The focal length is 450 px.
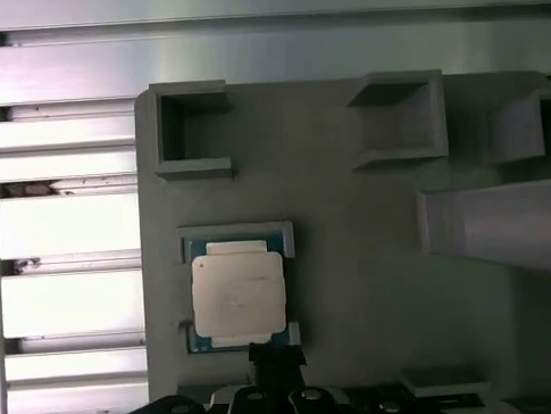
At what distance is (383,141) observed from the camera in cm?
23.2

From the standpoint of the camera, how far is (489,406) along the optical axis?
0.691 feet

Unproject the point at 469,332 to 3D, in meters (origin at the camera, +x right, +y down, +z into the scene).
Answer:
(0.099, 0.064, 0.236)

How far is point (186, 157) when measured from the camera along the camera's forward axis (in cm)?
22.4

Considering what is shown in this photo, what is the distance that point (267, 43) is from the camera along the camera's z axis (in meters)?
0.233

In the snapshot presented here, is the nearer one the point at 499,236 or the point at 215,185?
the point at 499,236

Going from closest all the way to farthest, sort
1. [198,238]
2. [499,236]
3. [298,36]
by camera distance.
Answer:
[499,236] → [198,238] → [298,36]

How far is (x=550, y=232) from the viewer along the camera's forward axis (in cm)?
13.7

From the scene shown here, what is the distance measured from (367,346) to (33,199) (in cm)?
18.6

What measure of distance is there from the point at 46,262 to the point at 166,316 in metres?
0.071

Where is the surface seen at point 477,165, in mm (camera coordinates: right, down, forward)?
(104, -22, 237)

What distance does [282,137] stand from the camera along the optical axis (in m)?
0.227

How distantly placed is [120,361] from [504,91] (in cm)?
24.3

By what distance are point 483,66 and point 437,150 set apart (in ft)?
0.268

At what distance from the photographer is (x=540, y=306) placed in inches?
9.44

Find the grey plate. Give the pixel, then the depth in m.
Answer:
(362,255), 0.231 m

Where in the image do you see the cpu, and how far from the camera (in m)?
[239, 294], 0.211 m

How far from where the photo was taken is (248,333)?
21.2 centimetres
